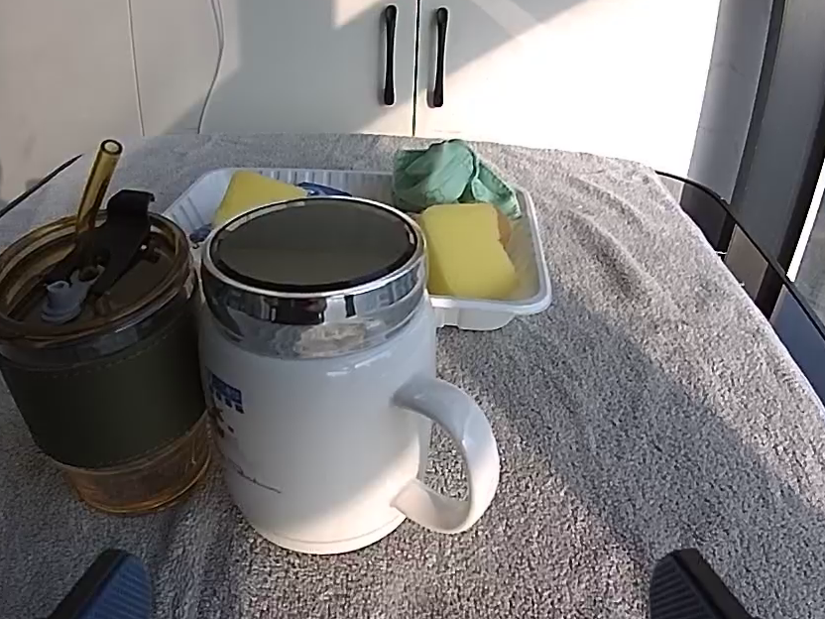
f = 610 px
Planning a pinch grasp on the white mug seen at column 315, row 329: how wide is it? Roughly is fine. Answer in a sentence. It's about 8 cm across.
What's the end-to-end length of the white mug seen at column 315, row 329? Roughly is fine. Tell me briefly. close to 14 cm
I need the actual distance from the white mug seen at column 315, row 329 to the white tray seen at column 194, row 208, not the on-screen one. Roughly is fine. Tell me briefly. Roughly 33 cm.
